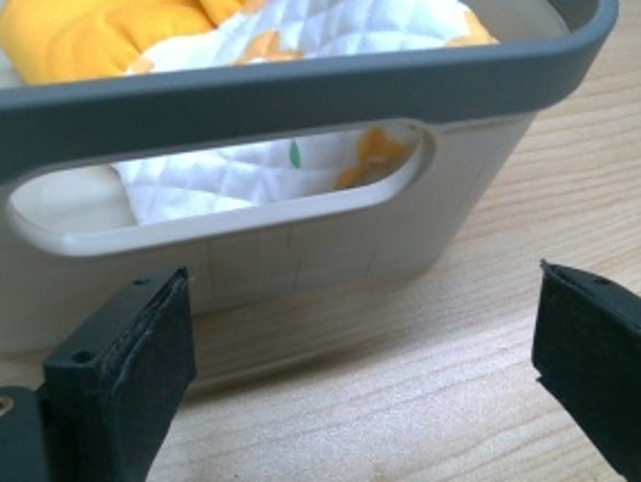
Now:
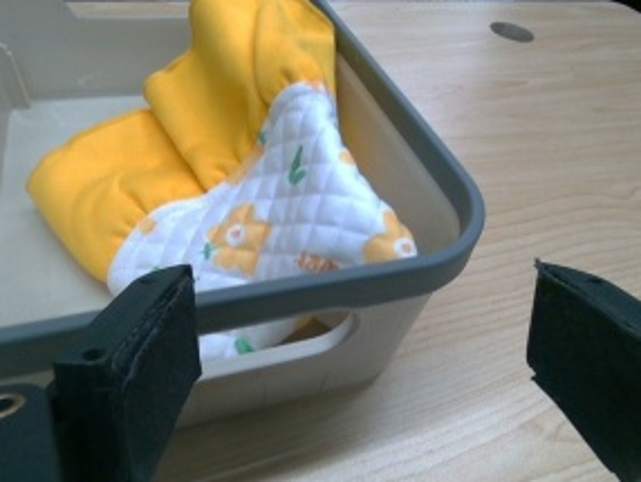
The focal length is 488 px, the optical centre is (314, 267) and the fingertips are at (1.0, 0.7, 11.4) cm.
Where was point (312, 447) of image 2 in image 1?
[359, 341]
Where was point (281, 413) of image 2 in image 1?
[318, 301]
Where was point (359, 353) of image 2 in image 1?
[422, 216]
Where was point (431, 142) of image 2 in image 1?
out of view
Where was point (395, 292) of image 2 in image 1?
[490, 103]
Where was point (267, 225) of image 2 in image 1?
[298, 53]
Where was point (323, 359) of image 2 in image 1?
[378, 218]
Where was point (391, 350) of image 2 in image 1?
[459, 220]
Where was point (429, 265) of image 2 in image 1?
[543, 55]
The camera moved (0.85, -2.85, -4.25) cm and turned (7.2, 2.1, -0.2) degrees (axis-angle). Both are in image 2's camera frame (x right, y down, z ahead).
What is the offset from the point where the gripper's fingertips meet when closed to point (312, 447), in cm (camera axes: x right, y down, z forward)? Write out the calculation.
In image 1: (359, 341)
Lens distortion: small
With the camera's turn undone = (359, 341) rotated by (-7.2, -2.1, 0.2) degrees = (342, 405)
Parallax in y = 405 − 447 = -42 px
Pixels from centre = 405 − 267 = 138 px
Depth = (focal length × move down − pixels from centre × move ahead) ÷ parallax = (488 × (-2.85) − 138 × (-4.25)) ÷ (-42) = (-1390.8 − (-586.5)) ÷ (-42) = -804.3 ÷ (-42) = 19.1 cm
Right of the camera = (x − centre x) × depth ÷ focal length = (312 − 314) × 19.1 ÷ 488 = -0.1 cm
Down from the camera = (y − centre y) × depth ÷ focal length = (447 − 267) × 19.1 ÷ 488 = 7.0 cm
From the fingertips = (right, down, depth) − fingertips = (-0.1, 7.0, 19.1) − (1.0, 0.7, 11.4) = (-1.1, 6.3, 7.7) cm
Between the fingers? no
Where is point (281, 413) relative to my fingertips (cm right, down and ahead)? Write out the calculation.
In image 1: (318, 301)
Lens distortion: small
With the camera's turn undone = (318, 301) rotated by (-7.2, -2.1, 0.2) degrees = (300, 364)
Parallax in y = 364 − 413 = -49 px
Pixels from centre = 364 − 267 = 97 px
Depth = (focal length × move down − pixels from centre × move ahead) ÷ parallax = (488 × (-2.85) − 97 × (-4.25)) ÷ (-49) = (-1390.8 − (-412.25)) ÷ (-49) = -978.55 ÷ (-49) = 20.0 cm
Right of the camera = (x − centre x) × depth ÷ focal length = (281 − 314) × 20.0 ÷ 488 = -1.4 cm
Down from the camera = (y − centre y) × depth ÷ focal length = (413 − 267) × 20.0 ÷ 488 = 6.0 cm
From the fingertips = (right, down, depth) − fingertips = (-1.4, 6.0, 20.0) − (1.0, 0.7, 11.4) = (-2.4, 5.3, 8.6) cm
Between the fingers? no
